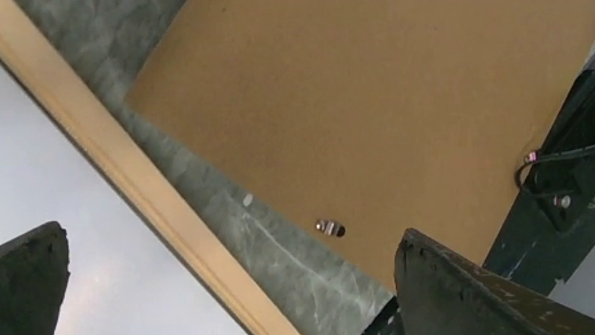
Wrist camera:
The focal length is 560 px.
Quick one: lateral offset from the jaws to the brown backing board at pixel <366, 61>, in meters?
Around 0.072 m right.
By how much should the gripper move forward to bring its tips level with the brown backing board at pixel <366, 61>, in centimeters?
The brown backing board at pixel <366, 61>: 18.3 cm.
